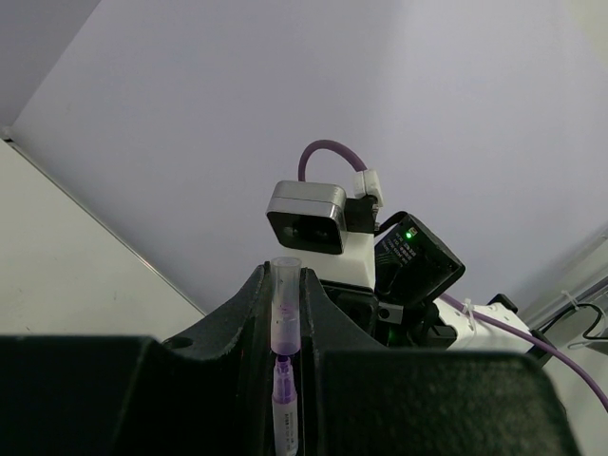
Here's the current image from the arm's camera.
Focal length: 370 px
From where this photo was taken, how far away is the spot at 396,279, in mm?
Around 275 mm.
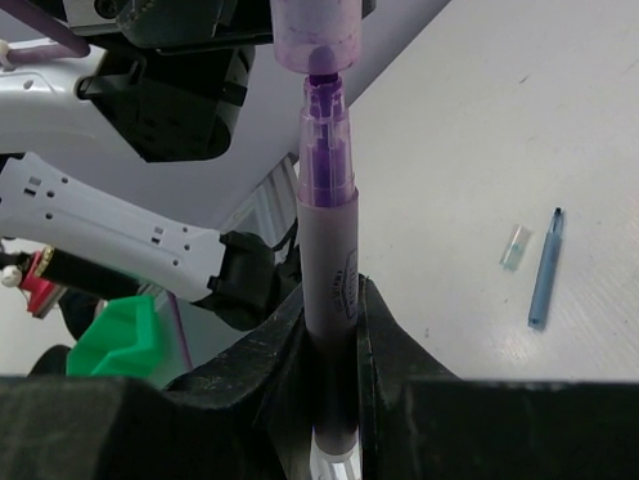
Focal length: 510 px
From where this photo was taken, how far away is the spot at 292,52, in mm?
Around 71 mm.
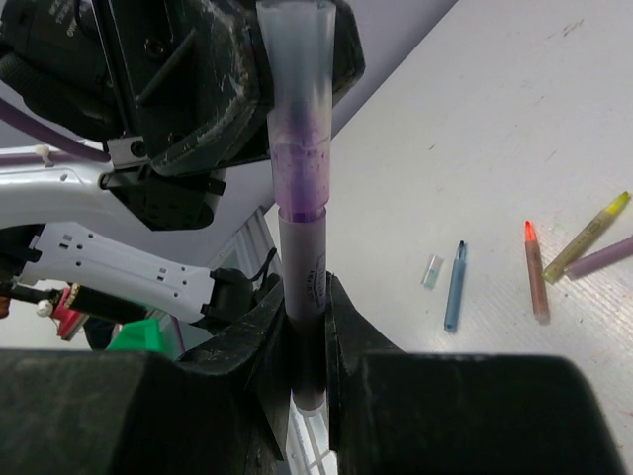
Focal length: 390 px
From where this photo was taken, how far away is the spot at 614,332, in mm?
Around 320 mm.
